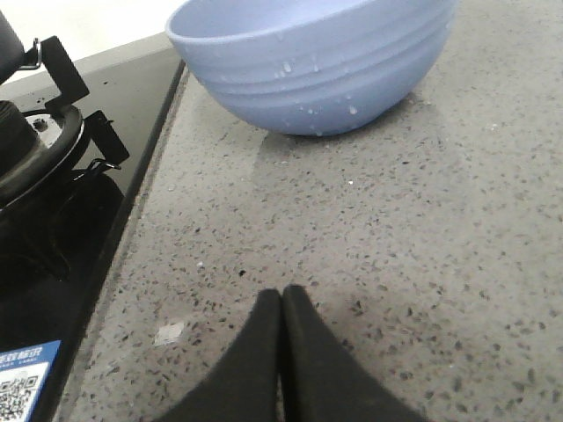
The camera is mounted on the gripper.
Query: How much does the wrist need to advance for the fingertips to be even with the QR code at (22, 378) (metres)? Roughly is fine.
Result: ~0.03 m
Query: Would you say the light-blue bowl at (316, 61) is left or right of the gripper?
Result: Right
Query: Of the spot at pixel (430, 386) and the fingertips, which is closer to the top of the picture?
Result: The fingertips
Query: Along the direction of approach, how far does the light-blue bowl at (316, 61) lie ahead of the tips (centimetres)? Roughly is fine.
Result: ~7 cm
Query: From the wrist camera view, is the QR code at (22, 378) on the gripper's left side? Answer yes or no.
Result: Yes
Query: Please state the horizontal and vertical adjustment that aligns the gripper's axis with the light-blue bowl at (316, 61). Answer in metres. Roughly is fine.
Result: 0.01 m right and 0.06 m up
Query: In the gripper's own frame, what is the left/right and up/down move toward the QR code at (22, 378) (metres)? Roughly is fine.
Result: 0.09 m left and 0.04 m down
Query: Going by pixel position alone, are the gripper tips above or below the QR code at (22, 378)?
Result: Above
